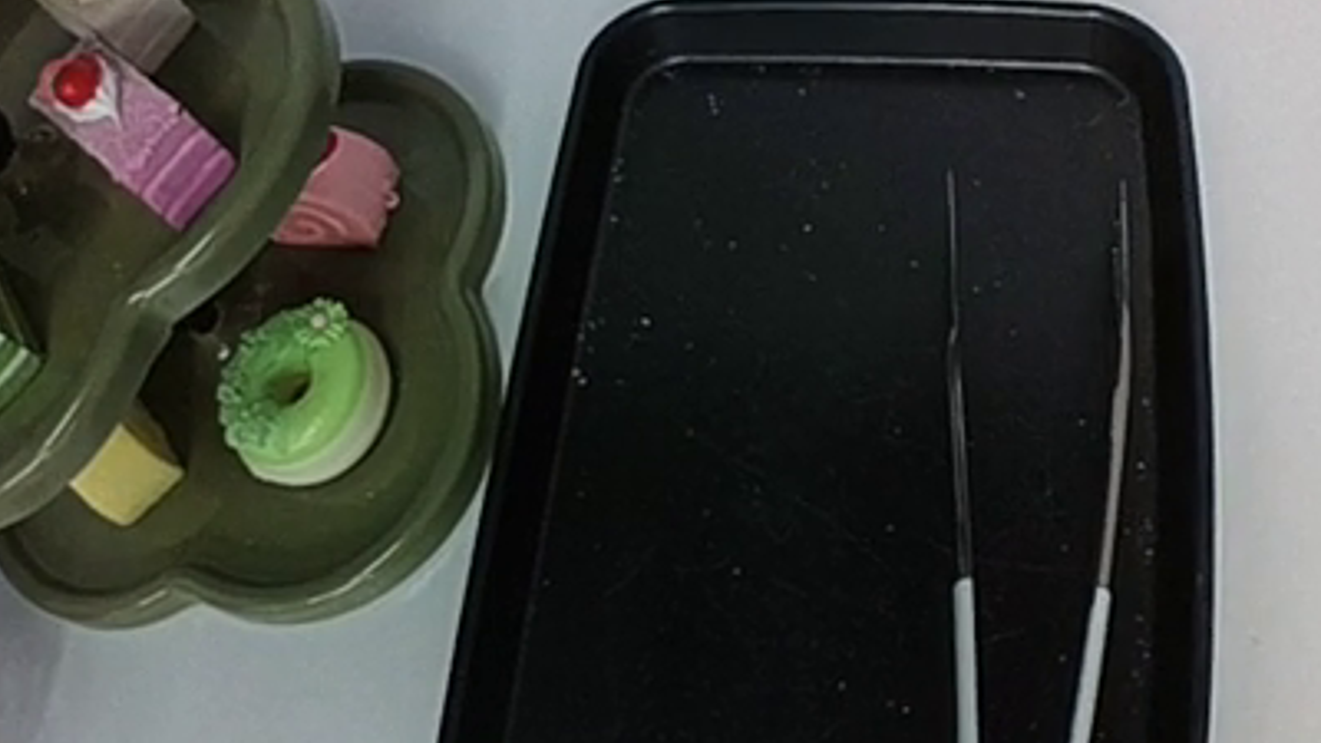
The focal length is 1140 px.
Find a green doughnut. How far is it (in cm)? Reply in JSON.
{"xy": [305, 391], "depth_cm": 42.8}
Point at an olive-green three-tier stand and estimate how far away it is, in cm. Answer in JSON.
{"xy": [450, 282], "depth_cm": 43.5}
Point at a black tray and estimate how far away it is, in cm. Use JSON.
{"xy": [764, 496], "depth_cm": 38.8}
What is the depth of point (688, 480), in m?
0.396
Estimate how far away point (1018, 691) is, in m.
0.341
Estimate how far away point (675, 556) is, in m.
0.386
